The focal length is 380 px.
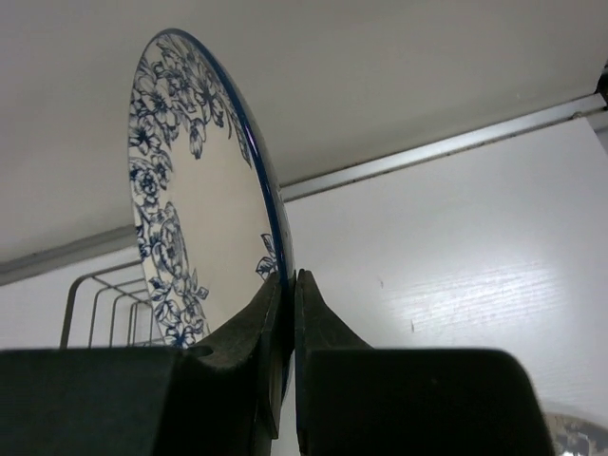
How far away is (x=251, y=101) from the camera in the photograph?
1.448 ft

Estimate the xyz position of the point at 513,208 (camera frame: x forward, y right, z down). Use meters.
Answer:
(0.463, 0.257, -0.027)

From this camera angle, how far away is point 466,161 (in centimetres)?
50.6

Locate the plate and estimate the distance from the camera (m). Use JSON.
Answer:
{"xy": [180, 218], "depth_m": 0.234}

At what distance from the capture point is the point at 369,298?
0.478 m

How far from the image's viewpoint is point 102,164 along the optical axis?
50.6cm

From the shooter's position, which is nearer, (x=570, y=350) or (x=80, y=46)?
(x=80, y=46)

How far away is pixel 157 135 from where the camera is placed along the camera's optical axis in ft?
0.766

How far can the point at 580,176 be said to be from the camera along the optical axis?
451 mm

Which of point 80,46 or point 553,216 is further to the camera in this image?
point 553,216

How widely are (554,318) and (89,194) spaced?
63.6 cm

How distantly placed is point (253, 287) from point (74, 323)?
1.905 ft

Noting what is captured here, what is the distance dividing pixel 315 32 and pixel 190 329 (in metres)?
0.305

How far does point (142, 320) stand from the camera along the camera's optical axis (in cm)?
57.9

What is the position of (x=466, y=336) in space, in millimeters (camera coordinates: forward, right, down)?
(426, 184, 121)

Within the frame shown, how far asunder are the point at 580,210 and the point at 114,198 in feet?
2.098

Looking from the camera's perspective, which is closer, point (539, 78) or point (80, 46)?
point (80, 46)

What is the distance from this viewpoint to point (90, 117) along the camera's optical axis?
0.430 metres
